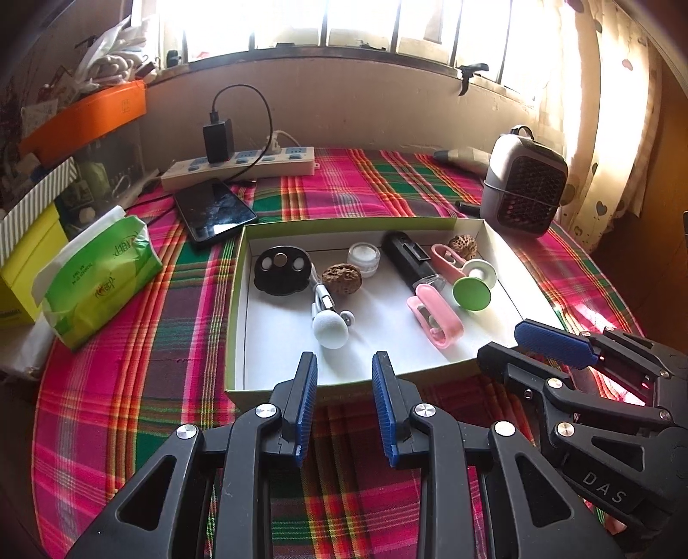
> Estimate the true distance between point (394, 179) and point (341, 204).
The straight-line distance between point (394, 179) and point (341, 204) is 13.7 centimetres.
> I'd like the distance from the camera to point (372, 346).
The distance from the camera to point (372, 346) is 18.2 centimetres.
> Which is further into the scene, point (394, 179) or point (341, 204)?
Of the pair point (394, 179) and point (341, 204), the one farther out is point (394, 179).
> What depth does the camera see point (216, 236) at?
From the viewpoint of this photo, point (216, 236) is 24.6 centimetres away.
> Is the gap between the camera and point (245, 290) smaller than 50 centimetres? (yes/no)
yes
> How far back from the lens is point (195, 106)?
From the lens, point (195, 106) is about 36.8 centimetres away.
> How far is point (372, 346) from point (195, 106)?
The distance of point (372, 346) from point (195, 106) is about 54.8 centimetres.
